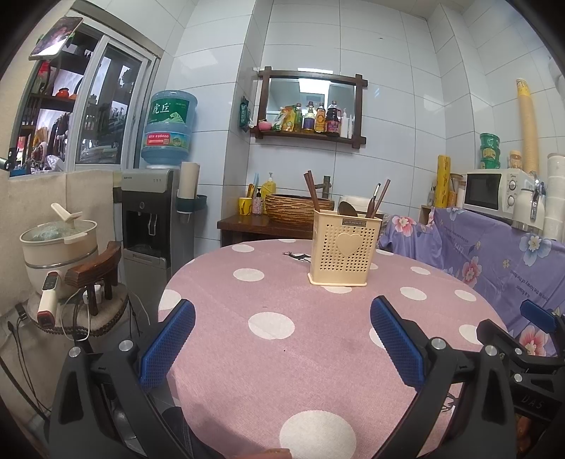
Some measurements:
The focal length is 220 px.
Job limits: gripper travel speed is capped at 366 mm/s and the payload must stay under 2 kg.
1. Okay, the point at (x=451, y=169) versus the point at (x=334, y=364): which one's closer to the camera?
the point at (x=334, y=364)
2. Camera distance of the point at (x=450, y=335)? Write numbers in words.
ten inches
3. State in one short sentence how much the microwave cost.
The photo can't show what the microwave cost.
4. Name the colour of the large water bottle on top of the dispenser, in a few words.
Translucent blue
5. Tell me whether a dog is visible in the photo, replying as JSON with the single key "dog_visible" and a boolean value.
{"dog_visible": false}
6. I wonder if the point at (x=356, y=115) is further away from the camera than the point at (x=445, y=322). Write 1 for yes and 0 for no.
1
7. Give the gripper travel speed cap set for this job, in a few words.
366 mm/s
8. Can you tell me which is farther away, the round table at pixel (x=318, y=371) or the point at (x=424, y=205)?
the point at (x=424, y=205)
